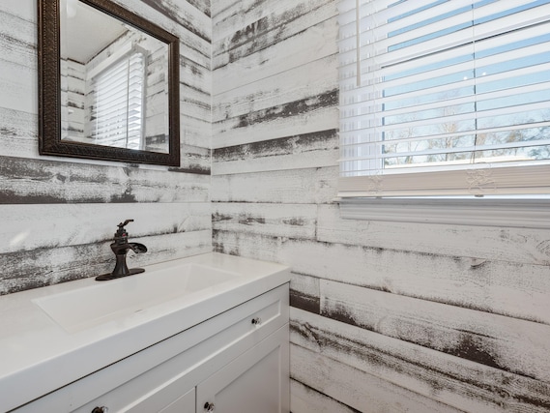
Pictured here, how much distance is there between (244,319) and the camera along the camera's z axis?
103 cm

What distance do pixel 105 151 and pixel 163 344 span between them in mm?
787

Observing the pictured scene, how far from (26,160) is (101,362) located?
75 centimetres

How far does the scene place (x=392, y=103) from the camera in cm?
110

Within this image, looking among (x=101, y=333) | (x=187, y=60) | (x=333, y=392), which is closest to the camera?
(x=101, y=333)

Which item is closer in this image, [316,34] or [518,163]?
[518,163]

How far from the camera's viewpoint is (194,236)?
1.51m

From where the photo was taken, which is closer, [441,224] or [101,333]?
[101,333]

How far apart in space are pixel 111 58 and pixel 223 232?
0.95 metres

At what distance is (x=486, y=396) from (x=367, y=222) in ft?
2.07

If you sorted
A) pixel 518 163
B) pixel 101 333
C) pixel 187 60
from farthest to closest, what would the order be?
pixel 187 60
pixel 518 163
pixel 101 333

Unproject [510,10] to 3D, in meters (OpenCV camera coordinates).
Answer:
(0.68, -0.56, 0.85)

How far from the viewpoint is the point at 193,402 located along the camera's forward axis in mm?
824

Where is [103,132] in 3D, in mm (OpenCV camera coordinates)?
(-686, -298, 1107)

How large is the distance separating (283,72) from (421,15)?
1.85 feet

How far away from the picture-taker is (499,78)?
2.80 feet

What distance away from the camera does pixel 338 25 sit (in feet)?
3.74

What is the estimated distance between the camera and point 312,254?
1.26 m

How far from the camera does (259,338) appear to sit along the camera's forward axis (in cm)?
111

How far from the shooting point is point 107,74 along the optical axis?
113 centimetres

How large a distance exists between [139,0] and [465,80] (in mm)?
1336

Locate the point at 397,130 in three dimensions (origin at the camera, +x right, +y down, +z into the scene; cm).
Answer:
(44, -27, 105)
